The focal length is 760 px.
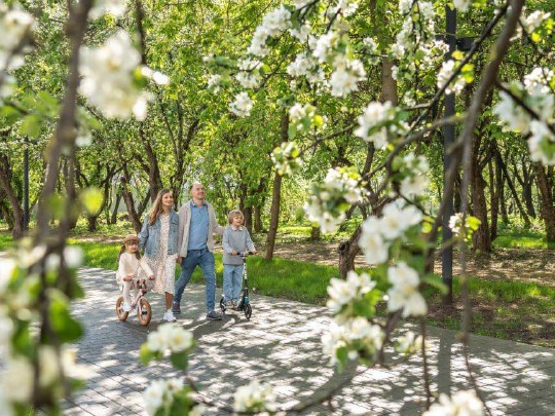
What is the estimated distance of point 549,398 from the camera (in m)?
7.06

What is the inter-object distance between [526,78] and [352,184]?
119cm

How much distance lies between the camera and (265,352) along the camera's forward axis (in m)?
9.06

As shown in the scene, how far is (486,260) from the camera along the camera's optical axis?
18.8 metres

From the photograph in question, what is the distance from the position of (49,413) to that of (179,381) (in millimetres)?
1244

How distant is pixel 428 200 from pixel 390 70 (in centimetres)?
795

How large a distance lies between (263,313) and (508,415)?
19.2 feet

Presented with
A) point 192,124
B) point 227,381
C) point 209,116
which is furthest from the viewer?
point 192,124

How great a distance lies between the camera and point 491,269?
1692 cm

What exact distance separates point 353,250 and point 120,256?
376 cm

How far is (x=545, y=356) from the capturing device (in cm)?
878

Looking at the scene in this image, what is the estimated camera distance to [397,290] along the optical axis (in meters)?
1.95

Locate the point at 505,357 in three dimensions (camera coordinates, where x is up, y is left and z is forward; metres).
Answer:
(-1.73, -2.63, 8.73)

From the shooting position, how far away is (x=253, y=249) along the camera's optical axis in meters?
11.7

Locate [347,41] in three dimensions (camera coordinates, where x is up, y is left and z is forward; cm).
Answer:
(67, -28, 307)

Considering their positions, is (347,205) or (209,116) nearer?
(347,205)

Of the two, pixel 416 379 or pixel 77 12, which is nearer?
pixel 77 12

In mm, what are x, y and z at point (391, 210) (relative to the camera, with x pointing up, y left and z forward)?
(-6, -305, 2038)

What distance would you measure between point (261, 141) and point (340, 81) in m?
16.0

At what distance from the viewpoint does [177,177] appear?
22.9 meters

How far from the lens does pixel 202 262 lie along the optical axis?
458 inches

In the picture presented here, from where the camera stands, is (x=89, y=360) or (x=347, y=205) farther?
(x=89, y=360)

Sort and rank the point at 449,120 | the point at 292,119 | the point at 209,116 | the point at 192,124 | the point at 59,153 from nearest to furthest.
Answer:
1. the point at 59,153
2. the point at 449,120
3. the point at 292,119
4. the point at 209,116
5. the point at 192,124
